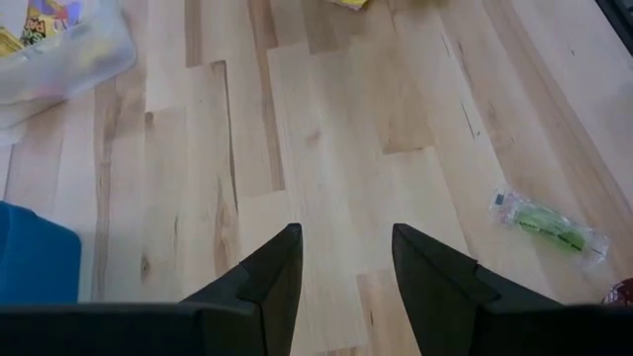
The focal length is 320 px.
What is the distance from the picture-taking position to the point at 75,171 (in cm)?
30.7

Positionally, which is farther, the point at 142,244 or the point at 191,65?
the point at 191,65

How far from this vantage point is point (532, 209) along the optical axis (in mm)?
243

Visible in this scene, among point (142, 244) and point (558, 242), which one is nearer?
point (558, 242)

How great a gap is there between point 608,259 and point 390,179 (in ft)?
0.533

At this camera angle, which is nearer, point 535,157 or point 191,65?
point 535,157

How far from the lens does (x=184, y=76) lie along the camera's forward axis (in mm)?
330

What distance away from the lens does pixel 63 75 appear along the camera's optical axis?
317 millimetres

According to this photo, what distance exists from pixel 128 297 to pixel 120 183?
10.4cm

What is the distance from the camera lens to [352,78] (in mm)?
304

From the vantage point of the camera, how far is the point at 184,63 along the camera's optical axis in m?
0.336

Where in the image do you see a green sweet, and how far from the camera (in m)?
(549, 222), 0.237 m

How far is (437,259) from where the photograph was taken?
0.077m

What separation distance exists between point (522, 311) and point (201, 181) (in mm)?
276

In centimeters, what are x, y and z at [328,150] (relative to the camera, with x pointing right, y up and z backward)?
(0.8, 2.7, -28.1)

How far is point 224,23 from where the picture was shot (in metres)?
0.349

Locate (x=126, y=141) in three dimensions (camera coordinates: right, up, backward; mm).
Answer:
(-189, 38, -312)

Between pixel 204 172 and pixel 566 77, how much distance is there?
1.083ft
